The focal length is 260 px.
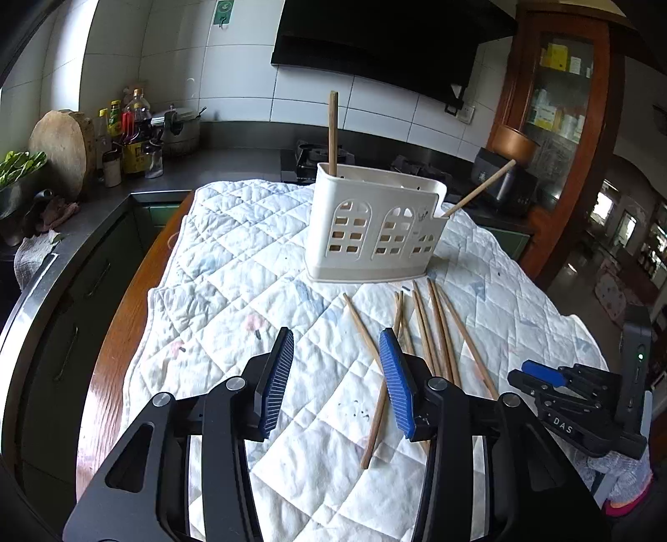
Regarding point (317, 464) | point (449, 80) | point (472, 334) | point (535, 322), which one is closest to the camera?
point (317, 464)

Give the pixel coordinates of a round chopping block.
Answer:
[63, 146]

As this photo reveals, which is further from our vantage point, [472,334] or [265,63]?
[265,63]

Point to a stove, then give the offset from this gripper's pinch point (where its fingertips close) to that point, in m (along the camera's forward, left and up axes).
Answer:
[321, 154], offset (0.699, 0.051, 0.432)

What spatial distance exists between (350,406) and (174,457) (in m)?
0.190

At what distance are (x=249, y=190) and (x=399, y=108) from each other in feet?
2.927

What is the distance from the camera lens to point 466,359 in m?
0.278

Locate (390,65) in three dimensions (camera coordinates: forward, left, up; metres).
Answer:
(0.818, -0.228, 0.863)

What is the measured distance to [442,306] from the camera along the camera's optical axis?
0.349m

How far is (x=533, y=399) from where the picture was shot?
0.227 metres

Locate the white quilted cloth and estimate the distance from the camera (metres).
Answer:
(234,267), 0.338 metres

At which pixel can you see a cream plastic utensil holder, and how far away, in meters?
[375,225], 0.306 meters

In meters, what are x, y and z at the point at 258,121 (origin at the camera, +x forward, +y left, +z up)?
(0.921, 0.328, 0.622)

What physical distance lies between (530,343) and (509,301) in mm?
103

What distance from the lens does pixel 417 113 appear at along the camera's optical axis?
1.037 meters

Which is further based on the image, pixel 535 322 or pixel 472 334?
pixel 535 322

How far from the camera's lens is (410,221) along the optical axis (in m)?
0.316

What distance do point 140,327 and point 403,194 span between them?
0.350 m

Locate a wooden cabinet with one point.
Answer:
[563, 104]

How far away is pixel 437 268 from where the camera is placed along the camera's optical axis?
1.417ft

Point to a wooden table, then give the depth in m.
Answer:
(125, 334), 0.218 m

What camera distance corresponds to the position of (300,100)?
3.027ft

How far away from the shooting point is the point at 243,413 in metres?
0.067
